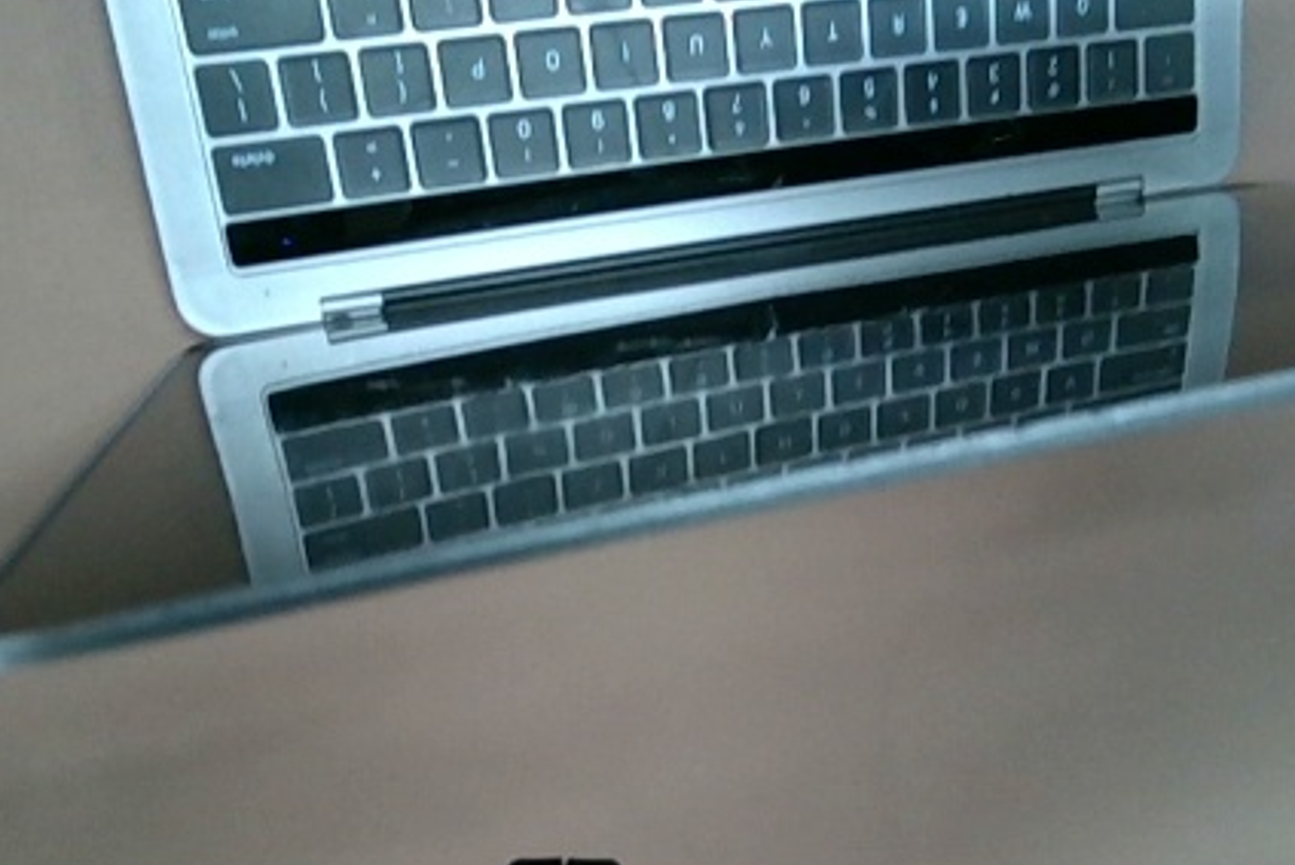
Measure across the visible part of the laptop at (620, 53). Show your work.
Physical size ≈ 30.3 cm
Edge pixels: (120, 53), (1238, 53)
Size in the image = 1238 - 120 = 1118 px
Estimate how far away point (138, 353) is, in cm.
29.2
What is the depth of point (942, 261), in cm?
31.1
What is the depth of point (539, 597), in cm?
33.6
